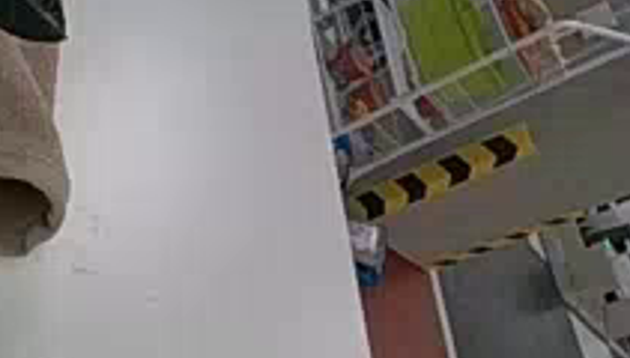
[request] Which is the more distant of the bench at (204, 293) and the surface at (574, 165)?
[reply] surface at (574, 165)
[request] Which is the more distant of the surface at (100, 287) and the surface at (222, 28)?
[reply] surface at (222, 28)
[request] Which is the more distant of the surface at (108, 150) and the surface at (389, 150)?
[reply] surface at (389, 150)
